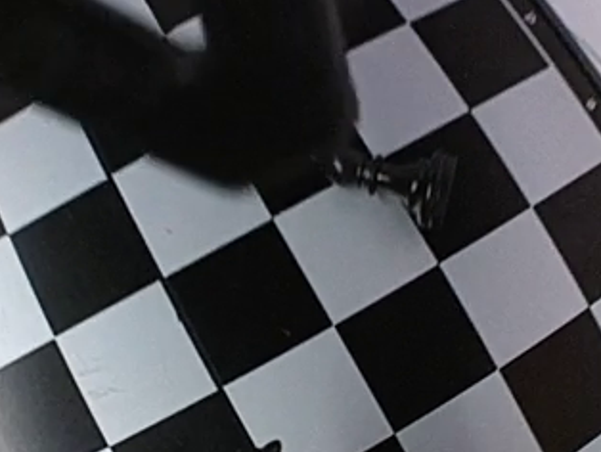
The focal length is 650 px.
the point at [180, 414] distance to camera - 0.16 m
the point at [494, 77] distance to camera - 0.18 m
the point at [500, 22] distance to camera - 0.18 m
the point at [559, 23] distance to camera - 0.18 m
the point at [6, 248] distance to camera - 0.16 m
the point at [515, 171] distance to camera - 0.17 m
